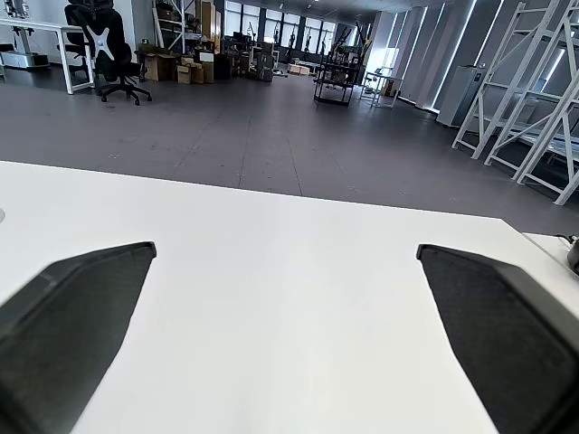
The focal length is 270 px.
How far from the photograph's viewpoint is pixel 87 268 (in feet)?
0.217

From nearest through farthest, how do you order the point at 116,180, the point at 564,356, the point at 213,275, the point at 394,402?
the point at 564,356 < the point at 394,402 < the point at 213,275 < the point at 116,180

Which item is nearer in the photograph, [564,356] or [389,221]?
[564,356]

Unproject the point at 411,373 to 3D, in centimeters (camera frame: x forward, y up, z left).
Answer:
(20.4, -10.5, -9.1)

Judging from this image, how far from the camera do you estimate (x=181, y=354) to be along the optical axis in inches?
7.29

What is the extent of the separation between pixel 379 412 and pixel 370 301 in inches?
3.81

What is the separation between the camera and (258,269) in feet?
0.876

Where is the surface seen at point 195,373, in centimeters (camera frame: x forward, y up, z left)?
(17.6, -9.1, 6.0)

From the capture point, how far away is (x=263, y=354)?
19.6 cm

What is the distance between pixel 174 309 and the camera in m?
0.214

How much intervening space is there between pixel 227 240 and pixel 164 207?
0.318 ft

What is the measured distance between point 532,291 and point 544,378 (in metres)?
0.017

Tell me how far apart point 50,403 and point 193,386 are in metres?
0.133

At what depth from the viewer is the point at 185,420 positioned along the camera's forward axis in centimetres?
15.3

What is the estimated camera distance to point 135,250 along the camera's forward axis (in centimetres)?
9.0

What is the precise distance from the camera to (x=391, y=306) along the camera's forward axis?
256 millimetres

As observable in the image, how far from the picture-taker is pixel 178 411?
15.6 cm

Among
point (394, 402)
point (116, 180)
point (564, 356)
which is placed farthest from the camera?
point (116, 180)

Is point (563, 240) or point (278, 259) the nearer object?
point (278, 259)

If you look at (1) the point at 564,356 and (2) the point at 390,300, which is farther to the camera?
(2) the point at 390,300

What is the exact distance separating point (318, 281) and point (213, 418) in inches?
5.70

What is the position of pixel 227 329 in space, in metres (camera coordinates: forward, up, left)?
(0.208, -0.074, 0.046)

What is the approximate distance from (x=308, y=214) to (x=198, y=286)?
188 mm
